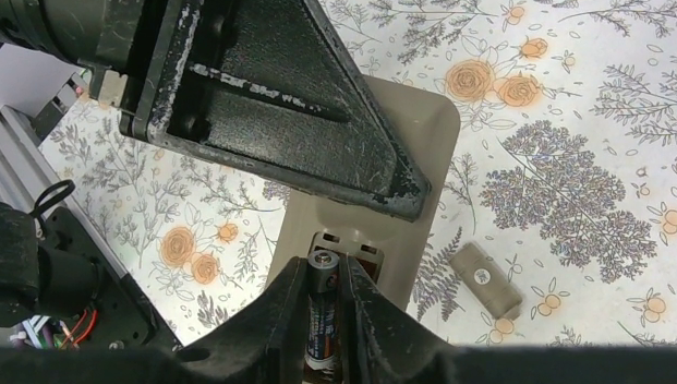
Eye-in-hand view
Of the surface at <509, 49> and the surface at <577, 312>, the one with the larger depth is the surface at <509, 49>.
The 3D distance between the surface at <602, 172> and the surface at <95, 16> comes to 33.1 cm.
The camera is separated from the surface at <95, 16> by 14.8 cm.
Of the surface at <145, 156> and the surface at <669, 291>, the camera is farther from the surface at <145, 156>.
